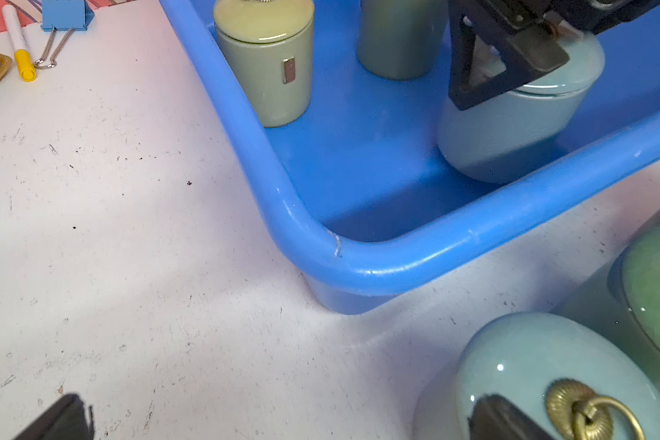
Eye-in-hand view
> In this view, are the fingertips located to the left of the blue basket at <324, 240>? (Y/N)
Y.
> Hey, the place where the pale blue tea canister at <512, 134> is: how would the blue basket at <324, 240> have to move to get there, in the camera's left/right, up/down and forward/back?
Right by 133 millimetres, up by 51 millimetres, forward by 108 millimetres.
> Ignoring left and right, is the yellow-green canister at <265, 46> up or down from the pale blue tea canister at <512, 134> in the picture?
Up.
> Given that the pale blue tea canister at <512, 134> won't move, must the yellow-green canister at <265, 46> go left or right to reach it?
Right.
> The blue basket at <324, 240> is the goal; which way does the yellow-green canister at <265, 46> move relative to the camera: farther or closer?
Closer.
